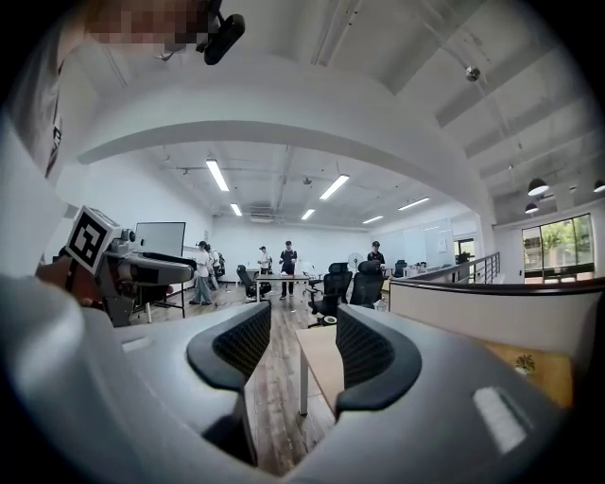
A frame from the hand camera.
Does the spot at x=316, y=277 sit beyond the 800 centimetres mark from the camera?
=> no
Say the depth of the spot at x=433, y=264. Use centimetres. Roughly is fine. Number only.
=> 384
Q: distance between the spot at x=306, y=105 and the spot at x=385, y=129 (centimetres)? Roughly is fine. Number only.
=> 87
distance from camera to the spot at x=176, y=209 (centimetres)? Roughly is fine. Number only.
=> 320
